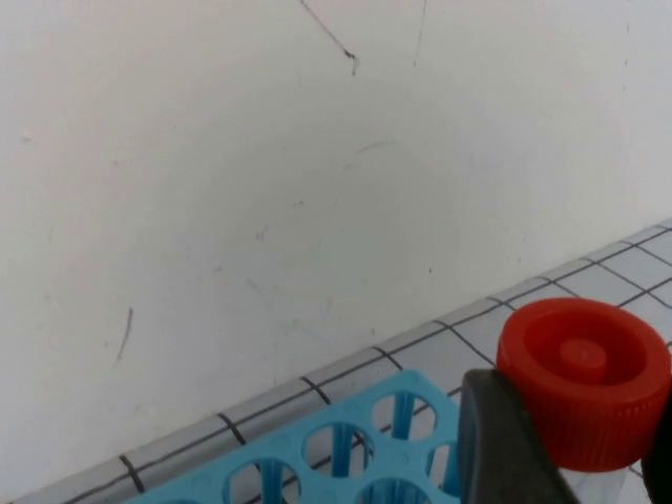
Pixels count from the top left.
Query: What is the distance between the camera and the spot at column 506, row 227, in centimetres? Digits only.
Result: 40.8
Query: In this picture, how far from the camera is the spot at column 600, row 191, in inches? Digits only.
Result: 17.9
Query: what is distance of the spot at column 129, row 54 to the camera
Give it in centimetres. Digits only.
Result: 22.6
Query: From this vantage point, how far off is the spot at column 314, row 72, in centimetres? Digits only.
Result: 27.0
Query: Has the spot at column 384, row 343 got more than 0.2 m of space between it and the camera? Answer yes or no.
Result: Yes
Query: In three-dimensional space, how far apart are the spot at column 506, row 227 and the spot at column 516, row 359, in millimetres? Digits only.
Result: 308
